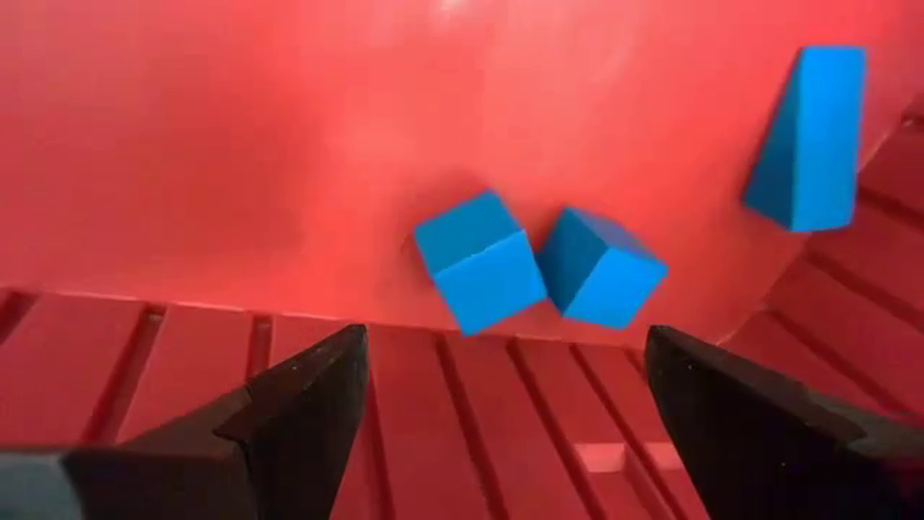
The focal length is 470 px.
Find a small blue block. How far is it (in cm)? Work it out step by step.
Location: (601, 269)
Opposite edges: (549, 238), (640, 307)
Span in the image = √((640 − 549)² + (307 − 238)²) = 114 px
Actual span ≈ 4.1 cm
Depth = focal length × actual span ÷ span in the image = 470 × 4.1 ÷ 114 = 16.9 cm
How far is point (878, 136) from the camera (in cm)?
19.9
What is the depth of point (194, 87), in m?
0.123
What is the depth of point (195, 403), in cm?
12.3
